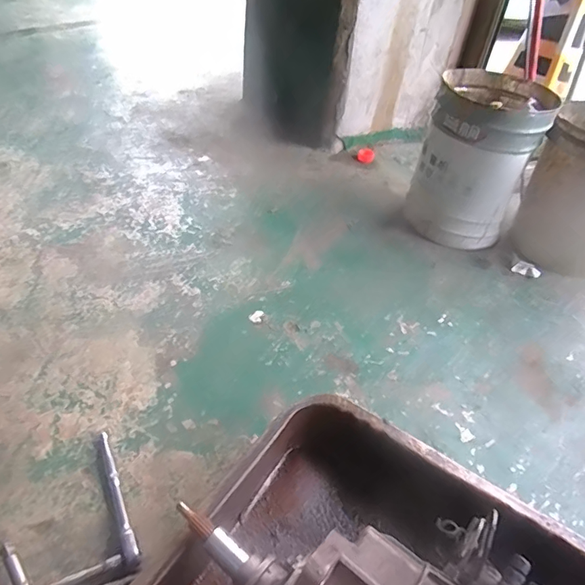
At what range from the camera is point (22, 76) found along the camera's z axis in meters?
1.532

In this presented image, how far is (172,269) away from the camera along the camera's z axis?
37.40 inches

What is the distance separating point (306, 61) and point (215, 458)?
1268 millimetres

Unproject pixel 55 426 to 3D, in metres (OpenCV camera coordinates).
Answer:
(-0.349, 0.197, 0.672)

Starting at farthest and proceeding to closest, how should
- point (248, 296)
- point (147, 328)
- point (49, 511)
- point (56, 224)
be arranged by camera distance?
1. point (56, 224)
2. point (248, 296)
3. point (147, 328)
4. point (49, 511)

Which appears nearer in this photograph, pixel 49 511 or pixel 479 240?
pixel 49 511

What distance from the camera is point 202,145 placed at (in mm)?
1422

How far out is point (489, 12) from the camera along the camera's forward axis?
52.20 inches

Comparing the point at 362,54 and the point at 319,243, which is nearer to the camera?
the point at 319,243

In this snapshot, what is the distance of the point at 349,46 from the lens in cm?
123.4

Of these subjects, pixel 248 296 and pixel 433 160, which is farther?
pixel 433 160

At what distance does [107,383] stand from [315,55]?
46.81 inches

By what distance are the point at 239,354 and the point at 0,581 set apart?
0.433 meters

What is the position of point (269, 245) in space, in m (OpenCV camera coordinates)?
(-0.053, -0.107, 1.041)

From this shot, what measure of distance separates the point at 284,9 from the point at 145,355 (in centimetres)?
118.4

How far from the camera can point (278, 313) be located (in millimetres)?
893

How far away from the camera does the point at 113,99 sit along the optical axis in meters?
1.666

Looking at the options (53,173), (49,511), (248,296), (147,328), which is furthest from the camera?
(53,173)

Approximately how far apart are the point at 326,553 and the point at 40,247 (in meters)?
0.878

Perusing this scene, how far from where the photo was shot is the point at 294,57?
146.6 centimetres

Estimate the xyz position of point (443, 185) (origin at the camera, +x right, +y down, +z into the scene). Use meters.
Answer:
(0.348, -0.247, 1.047)

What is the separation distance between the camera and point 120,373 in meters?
0.750

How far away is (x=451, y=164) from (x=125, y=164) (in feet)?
2.833
